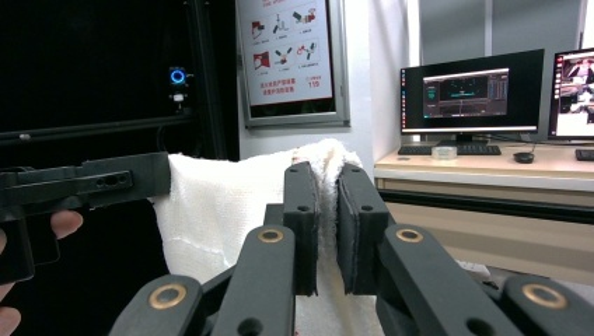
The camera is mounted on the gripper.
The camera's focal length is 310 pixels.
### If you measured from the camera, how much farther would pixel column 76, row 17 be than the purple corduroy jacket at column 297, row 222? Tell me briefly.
I can't tell, because I don't see any purple corduroy jacket.

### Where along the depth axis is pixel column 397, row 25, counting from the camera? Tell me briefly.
Pixel column 397, row 25 is at a depth of 152.7cm.

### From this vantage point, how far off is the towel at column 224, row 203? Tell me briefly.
Looking through the camera, the towel at column 224, row 203 is about 14.8cm away.

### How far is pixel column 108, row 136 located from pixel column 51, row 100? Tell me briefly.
The distance of pixel column 108, row 136 from pixel column 51, row 100 is about 22.1cm.

